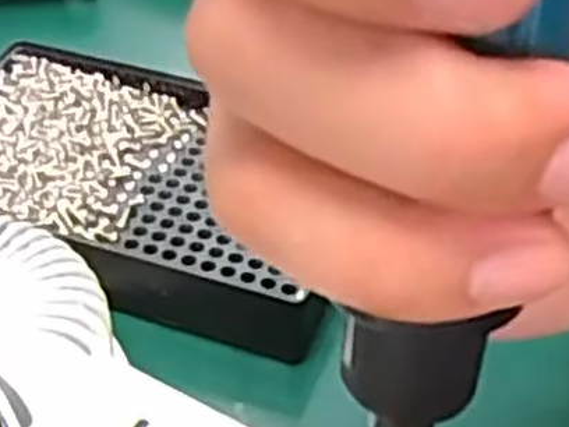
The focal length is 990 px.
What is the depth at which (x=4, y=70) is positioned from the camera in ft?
1.10

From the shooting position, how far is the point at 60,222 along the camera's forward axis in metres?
0.29

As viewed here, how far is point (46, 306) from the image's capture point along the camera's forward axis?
0.761 feet

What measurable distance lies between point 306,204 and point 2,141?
210 millimetres

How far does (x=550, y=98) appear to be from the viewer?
4.34 inches

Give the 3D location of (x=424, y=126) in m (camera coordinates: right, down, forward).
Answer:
(0.015, -0.009, 0.108)

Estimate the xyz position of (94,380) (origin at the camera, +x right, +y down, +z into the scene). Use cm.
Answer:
(-4.3, 3.8, 22.2)

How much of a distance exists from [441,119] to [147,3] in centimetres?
33.7

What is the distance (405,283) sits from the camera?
119mm

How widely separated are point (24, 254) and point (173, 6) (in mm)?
210

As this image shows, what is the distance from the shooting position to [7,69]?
33.8cm

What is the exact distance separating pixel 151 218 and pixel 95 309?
0.208 feet

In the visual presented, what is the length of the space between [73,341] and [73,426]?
0.073 feet

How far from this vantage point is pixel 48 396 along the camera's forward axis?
0.22 meters

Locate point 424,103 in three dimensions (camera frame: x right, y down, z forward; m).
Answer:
(0.015, -0.012, 0.108)

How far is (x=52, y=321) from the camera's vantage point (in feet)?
0.75

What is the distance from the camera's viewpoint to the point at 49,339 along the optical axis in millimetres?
226
